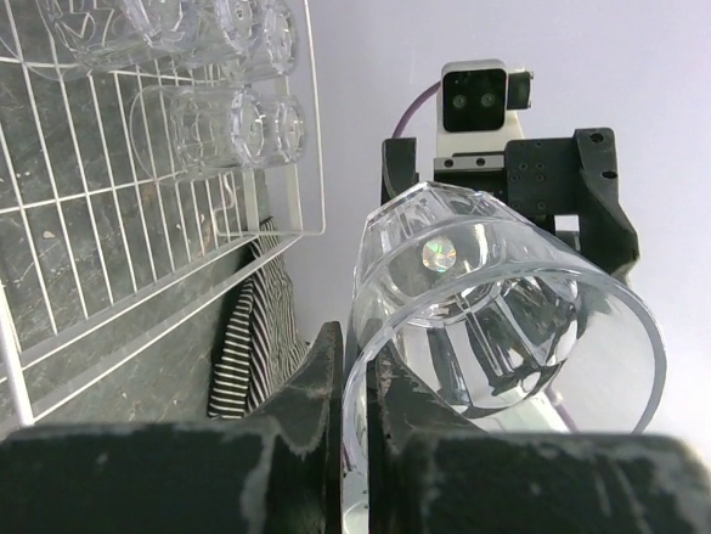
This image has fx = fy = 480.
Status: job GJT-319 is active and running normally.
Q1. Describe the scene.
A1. A clear drinking glass is held at the dark gripper fingers, with another robot arm's gripper and camera just behind it. To the left, more clear glassware sits on a white wire rack over a mottled gray surface. A black-and-white striped cloth lies near the rack, and the background is a plain pale wall.

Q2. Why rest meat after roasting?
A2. Resting lets the juices settle so the meat stays moist when cut.

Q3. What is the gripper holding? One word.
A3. Glass

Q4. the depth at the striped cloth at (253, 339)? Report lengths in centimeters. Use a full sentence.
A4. From where the picture was taken, the striped cloth at (253, 339) is about 60.4 cm away.

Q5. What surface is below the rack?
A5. A mottled gray surface

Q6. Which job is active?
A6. GJT-319

